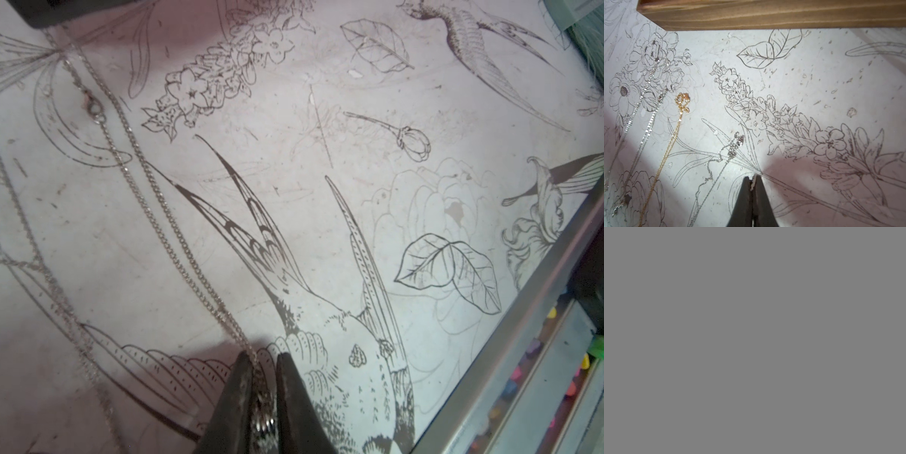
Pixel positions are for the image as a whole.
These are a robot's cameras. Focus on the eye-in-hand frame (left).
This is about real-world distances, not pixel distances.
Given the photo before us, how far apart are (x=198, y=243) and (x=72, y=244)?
0.044 metres

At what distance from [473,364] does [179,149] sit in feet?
0.560

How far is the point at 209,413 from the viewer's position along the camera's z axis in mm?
90

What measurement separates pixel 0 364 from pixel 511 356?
0.718 feet

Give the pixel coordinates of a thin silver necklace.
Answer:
(147,206)

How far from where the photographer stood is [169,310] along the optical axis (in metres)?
0.090

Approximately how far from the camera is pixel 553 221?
0.184 meters

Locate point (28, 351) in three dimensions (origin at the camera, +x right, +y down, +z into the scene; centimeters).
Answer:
(-9.0, 3.8, 7.2)

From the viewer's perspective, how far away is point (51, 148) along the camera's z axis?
0.083 metres

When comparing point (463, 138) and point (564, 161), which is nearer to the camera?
point (463, 138)

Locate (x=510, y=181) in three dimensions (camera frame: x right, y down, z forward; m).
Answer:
(0.127, -0.027, 0.177)

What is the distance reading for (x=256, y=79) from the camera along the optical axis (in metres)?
0.122

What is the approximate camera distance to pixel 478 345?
0.144 m

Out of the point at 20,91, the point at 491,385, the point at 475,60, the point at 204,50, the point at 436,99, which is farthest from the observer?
the point at 475,60

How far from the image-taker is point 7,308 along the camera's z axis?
7.1 centimetres

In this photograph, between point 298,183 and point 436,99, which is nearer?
point 298,183

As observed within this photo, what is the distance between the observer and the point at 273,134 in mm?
120

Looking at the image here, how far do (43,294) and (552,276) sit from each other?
253 mm
